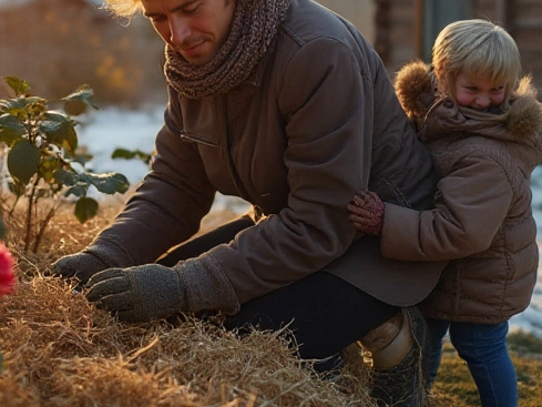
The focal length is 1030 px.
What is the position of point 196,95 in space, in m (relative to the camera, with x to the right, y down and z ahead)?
(-0.23, -0.33, 3.17)

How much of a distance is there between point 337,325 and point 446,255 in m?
0.39

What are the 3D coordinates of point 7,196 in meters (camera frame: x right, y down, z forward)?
(-1.24, -0.03, 4.80)

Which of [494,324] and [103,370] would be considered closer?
[103,370]

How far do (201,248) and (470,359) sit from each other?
0.96 meters

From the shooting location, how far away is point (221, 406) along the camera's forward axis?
2367 millimetres

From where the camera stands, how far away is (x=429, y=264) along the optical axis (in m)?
3.25

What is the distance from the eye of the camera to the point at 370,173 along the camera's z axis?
10.7ft

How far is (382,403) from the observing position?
129 inches

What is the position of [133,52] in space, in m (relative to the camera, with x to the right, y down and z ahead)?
(-2.78, -3.05, 20.56)

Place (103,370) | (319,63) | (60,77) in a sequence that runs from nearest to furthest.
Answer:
1. (103,370)
2. (319,63)
3. (60,77)

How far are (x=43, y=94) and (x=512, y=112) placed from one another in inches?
563

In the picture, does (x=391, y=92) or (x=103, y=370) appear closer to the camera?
(x=103, y=370)

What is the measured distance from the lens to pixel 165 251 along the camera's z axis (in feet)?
11.9

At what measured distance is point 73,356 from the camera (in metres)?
2.66

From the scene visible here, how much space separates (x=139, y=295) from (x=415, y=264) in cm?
88

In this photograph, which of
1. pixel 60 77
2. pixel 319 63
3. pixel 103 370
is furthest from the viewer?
pixel 60 77

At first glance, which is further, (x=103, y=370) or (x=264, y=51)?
(x=264, y=51)

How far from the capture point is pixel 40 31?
17.7m

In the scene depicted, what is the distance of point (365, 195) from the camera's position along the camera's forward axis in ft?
10.0

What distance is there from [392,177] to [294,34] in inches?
22.1

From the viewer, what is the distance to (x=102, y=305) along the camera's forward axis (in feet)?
9.75

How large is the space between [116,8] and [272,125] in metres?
0.63
